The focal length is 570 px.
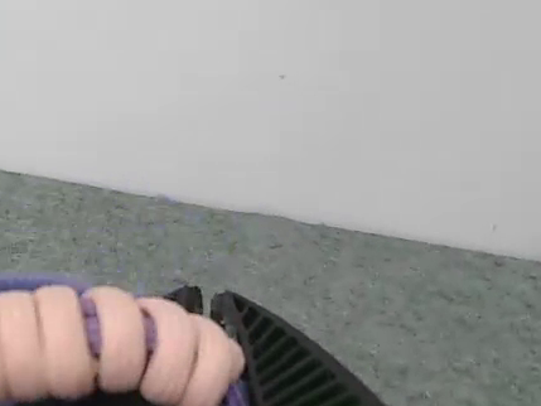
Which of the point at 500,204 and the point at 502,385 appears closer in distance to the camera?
the point at 502,385

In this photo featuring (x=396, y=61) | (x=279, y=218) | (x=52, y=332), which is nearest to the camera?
(x=52, y=332)

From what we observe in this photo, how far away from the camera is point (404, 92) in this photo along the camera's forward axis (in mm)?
456

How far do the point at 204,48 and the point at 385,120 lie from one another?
0.16 metres

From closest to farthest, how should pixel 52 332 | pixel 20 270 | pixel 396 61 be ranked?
pixel 52 332 → pixel 20 270 → pixel 396 61

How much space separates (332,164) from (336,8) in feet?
0.44

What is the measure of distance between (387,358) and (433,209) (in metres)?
0.17

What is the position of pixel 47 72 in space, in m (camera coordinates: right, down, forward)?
(-0.171, -0.100, 0.428)

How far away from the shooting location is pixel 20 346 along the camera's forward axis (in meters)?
0.08

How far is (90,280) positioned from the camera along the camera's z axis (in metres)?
0.40

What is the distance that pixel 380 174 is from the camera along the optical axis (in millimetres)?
503

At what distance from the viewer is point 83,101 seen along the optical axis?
0.44 meters

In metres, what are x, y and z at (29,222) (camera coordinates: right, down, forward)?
(-0.185, 0.015, 0.432)

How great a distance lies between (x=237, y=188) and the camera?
0.50m

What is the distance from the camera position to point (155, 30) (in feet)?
1.36

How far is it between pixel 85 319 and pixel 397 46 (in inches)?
15.38

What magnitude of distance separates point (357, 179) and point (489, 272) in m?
0.15

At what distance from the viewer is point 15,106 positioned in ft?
1.46

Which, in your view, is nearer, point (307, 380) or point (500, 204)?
point (307, 380)

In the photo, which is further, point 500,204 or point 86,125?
point 500,204

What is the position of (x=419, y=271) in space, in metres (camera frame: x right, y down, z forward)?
(0.129, 0.060, 0.499)

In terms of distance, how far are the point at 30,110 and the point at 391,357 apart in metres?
0.34

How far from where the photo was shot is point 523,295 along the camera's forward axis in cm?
50.8
